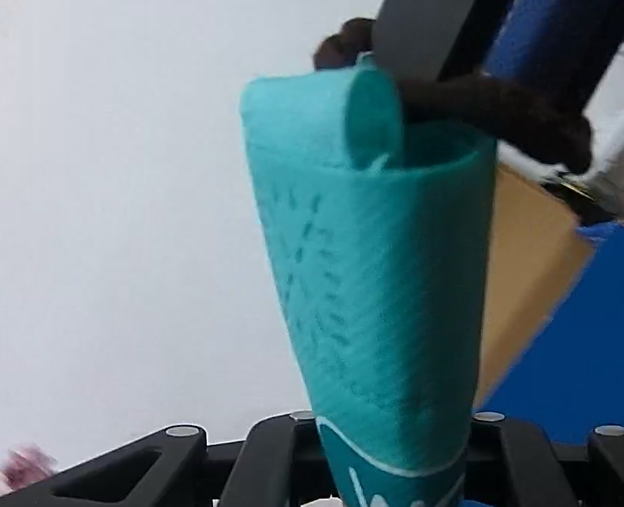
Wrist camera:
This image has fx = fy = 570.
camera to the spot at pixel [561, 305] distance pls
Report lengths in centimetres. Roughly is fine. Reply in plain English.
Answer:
The distance from the camera to the spot at pixel [561, 305] is 32 centimetres.
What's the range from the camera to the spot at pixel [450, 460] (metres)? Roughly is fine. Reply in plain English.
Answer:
Measured from the camera, the spot at pixel [450, 460] is 0.08 metres away.
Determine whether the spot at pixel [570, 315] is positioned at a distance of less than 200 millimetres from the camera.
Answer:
No.
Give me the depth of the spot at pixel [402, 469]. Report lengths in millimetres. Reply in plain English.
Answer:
The distance between the lens and the spot at pixel [402, 469] is 83 millimetres.
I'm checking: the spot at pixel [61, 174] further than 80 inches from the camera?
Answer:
No.
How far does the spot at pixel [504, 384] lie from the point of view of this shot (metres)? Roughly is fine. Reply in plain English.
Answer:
The z-distance from the camera to the spot at pixel [504, 384] is 0.34 metres.
